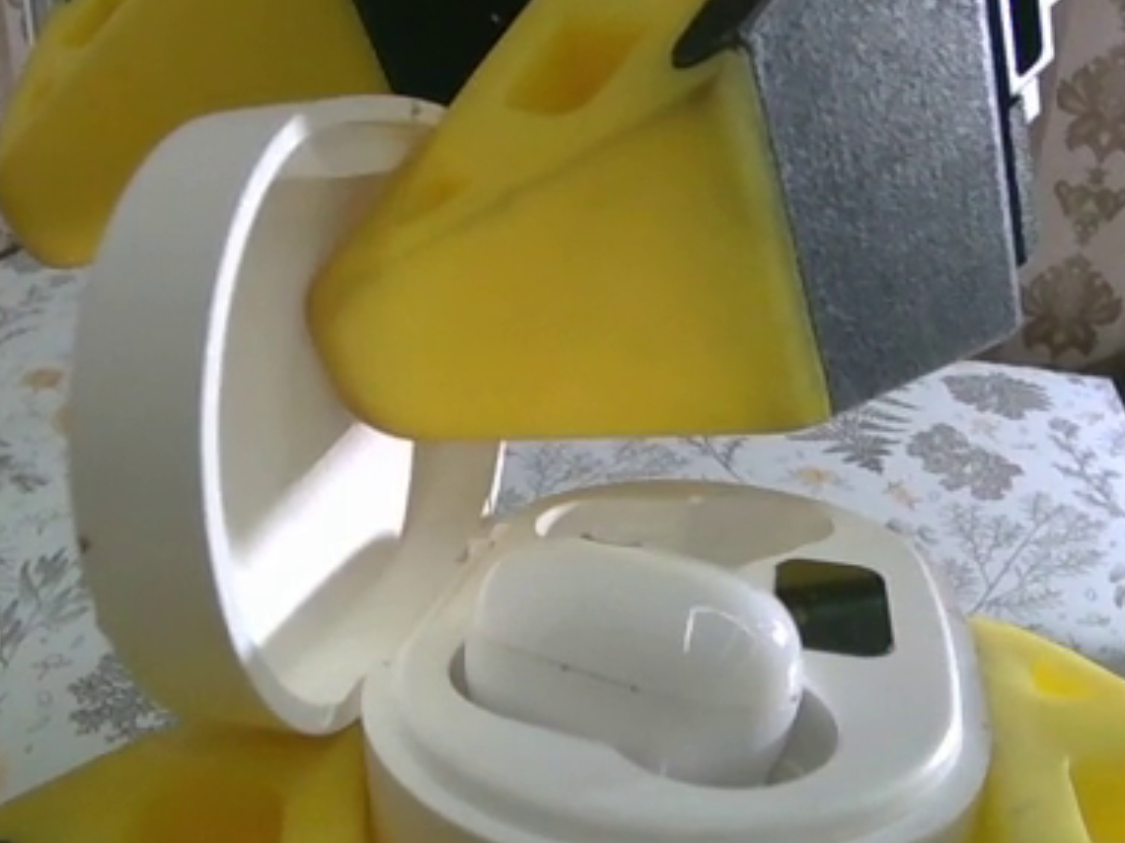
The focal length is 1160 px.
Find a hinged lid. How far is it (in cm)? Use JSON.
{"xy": [211, 430], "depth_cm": 6.9}
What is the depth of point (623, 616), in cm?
7.4
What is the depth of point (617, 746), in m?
0.070
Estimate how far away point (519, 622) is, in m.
0.075
